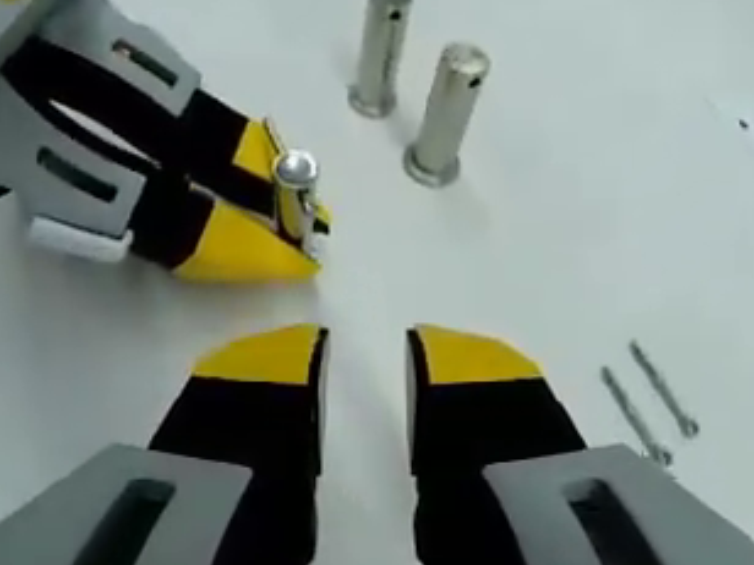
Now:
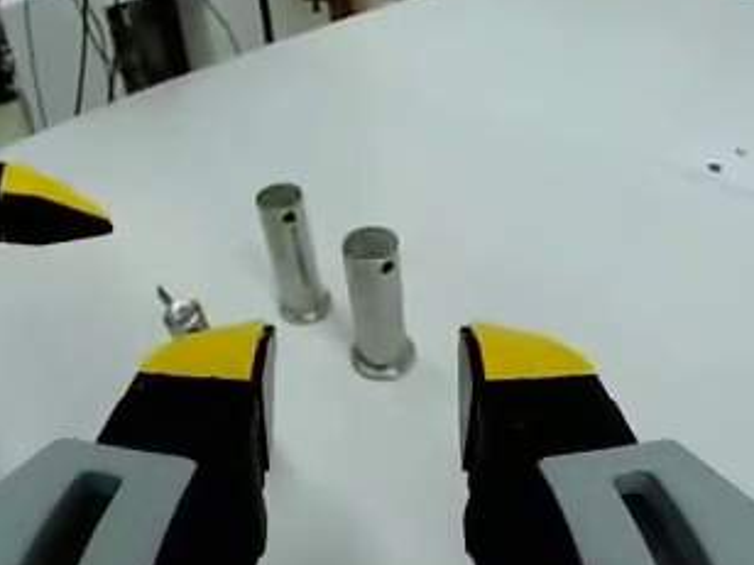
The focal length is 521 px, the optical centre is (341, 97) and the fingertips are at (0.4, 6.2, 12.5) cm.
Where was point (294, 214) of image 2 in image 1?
[400, 14]
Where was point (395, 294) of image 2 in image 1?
[466, 111]
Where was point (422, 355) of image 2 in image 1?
[465, 176]
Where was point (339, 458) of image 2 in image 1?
[375, 254]
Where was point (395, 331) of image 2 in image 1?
[452, 144]
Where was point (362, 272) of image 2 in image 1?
[451, 79]
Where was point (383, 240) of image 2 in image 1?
[477, 59]
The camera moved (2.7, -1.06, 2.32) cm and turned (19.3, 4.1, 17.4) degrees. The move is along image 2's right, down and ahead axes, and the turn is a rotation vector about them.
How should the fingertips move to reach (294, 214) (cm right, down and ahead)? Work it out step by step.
Same point in image 1: (400, 14)
Lens distortion: small
Without the rotation = (400, 14) rotated by (-19.3, -4.1, -17.4) degrees = (362, 180)
Parallax in x = 362 − 294 = 68 px
Pixels from centre = 362 − 341 = 21 px
Depth = (focal length × move right − pixels from centre × move ahead) / parallax = (521 × 2.7 − 21 × 2.32) / 68 = (1406.7 − 48.72) / 68 = 1357.98 / 68 = 20.0 cm
Right of the camera = (x − centre x) × depth / focal length = (294 − 341) × 20.0 / 521 = -1.8 cm
Down from the camera = (y − centre y) × depth / focal length = (214 − 97) × 20.0 / 521 = 4.5 cm
From the fingertips = (right, down, depth) − fingertips = (-1.8, 4.5, 20.0) − (0.4, 6.2, 12.5) = (-2.2, -1.7, 7.5) cm
If I closed now, would that point be between the fingertips? no
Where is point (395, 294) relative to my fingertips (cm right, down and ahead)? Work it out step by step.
Same point in image 1: (466, 111)
Lens distortion: small
Without the rotation = (466, 111) rotated by (-19.3, -4.1, -17.4) degrees = (459, 255)
Parallax in x = 459 − 395 = 64 px
Pixels from centre = 459 − 341 = 118 px
Depth = (focal length × move right − pixels from centre × move ahead) / parallax = (521 × 2.7 − 118 × 2.32) / 64 = (1406.7 − 273.76) / 64 = 1132.94 / 64 = 17.7 cm
Right of the camera ≈ 1.9 cm
Down from the camera ≈ 7.1 cm
From the fingertips = (right, down, depth) − fingertips = (1.9, 7.1, 17.7) − (0.4, 6.2, 12.5) = (1.5, 0.9, 5.2) cm
If I closed now, would that point be between the fingertips? no
